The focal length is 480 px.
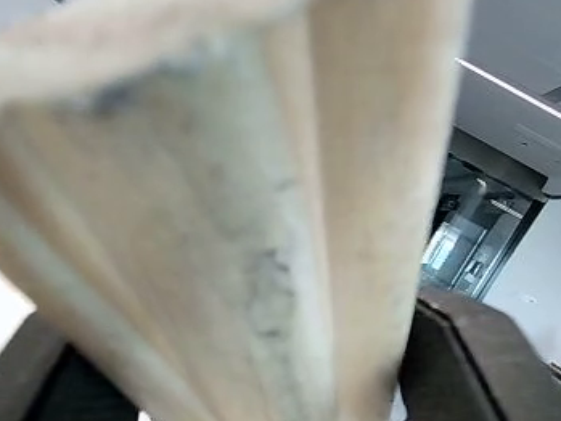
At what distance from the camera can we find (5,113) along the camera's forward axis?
4.4 cm

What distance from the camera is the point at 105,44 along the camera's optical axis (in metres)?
0.047

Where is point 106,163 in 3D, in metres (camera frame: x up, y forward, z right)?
(0.004, 0.047, -0.017)

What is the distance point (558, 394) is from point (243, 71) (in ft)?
0.167

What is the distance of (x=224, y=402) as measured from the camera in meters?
0.069

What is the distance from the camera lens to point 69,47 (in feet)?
0.156

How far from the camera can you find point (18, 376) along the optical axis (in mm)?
58

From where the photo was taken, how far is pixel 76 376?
61 mm

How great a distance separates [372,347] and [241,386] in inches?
0.77

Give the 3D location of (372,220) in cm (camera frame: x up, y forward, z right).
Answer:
(-0.1, 5.8, 1.1)

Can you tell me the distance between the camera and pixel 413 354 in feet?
0.249

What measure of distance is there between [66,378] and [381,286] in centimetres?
4.2

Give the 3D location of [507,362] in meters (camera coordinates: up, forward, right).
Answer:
(-0.019, 0.061, 0.028)

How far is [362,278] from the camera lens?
0.062m

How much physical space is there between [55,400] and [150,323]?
15 mm

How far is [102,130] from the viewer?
46mm

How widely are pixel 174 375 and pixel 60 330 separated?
1.6cm
